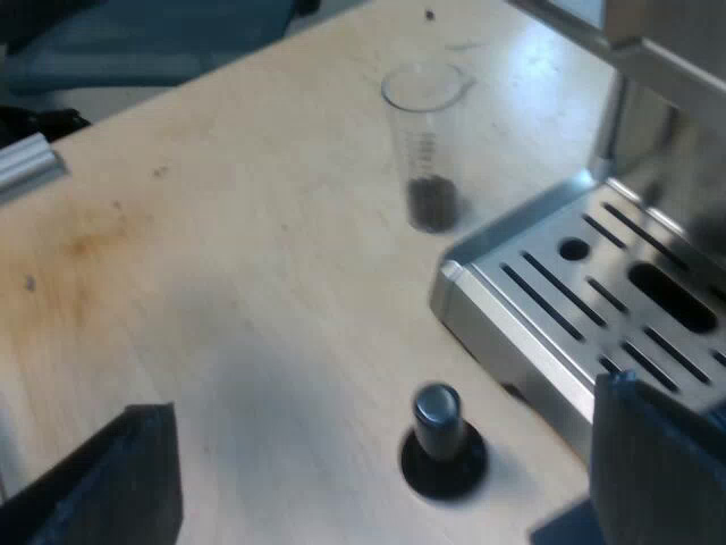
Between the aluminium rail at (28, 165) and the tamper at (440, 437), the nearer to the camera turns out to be the tamper.
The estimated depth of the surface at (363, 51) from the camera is 66 cm.
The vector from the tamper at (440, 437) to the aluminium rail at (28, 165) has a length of 44 cm.
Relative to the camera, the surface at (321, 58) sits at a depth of 66 cm.
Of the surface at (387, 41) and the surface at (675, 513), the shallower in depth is the surface at (675, 513).
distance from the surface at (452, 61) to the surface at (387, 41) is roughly 7 cm
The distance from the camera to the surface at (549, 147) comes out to 55 cm.
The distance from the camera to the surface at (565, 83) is 60 cm.
